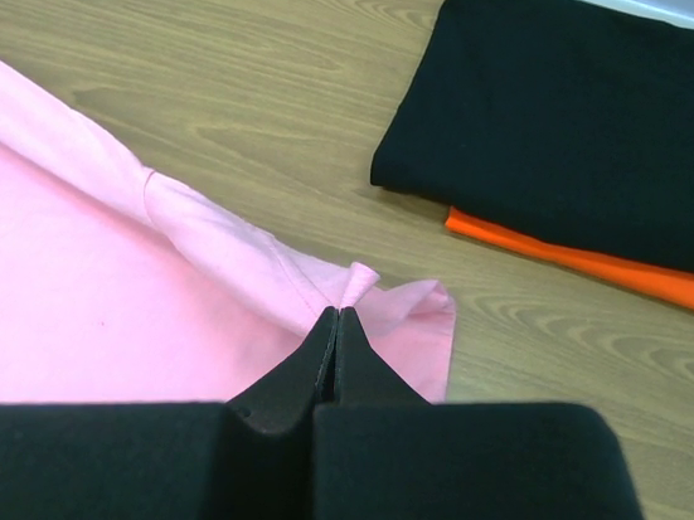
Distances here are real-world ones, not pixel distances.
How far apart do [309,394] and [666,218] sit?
31.8 cm

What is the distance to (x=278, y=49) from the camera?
16.43 inches

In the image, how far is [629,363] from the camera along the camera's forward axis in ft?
1.073

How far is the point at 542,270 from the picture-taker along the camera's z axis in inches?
13.77

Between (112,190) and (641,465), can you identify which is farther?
(112,190)

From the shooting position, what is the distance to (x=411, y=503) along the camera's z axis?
30 millimetres

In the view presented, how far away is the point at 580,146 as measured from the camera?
0.341 m

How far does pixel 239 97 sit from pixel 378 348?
228mm

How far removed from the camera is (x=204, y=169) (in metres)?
0.374

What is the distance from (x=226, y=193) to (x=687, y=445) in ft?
1.155

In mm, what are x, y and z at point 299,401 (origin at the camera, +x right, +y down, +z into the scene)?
(-8, 23, 81)

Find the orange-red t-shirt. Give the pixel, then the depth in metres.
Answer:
[607, 270], 0.334 metres

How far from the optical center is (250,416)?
7.3 cm

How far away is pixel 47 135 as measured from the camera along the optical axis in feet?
1.177

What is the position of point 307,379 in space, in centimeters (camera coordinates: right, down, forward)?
(-0.7, 2.2, 9.2)

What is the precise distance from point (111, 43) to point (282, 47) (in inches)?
5.65

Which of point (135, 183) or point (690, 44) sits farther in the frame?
point (690, 44)

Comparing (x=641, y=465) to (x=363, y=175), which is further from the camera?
(x=363, y=175)
